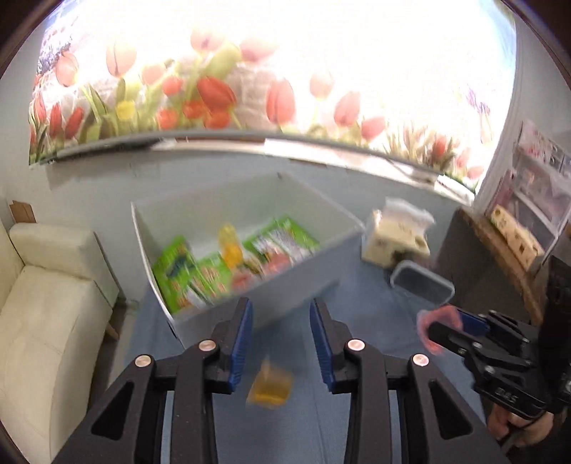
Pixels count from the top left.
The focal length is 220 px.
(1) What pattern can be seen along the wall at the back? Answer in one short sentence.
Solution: It has a pattern of red and pink tulips with green leaves.
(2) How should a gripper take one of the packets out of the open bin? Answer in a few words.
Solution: Reach in from above and pinch gently.
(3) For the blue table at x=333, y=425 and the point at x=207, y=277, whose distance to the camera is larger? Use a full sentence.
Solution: Comparing the point at x=207, y=277 and the blue table at x=333, y=425, the more distant object is the point at x=207, y=277.
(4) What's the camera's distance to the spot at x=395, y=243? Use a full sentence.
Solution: The distance between the lens and the spot at x=395, y=243 is 0.387 metres.
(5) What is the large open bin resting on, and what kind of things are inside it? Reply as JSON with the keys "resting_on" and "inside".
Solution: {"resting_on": "blue-grey table", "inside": "colourful packets"}
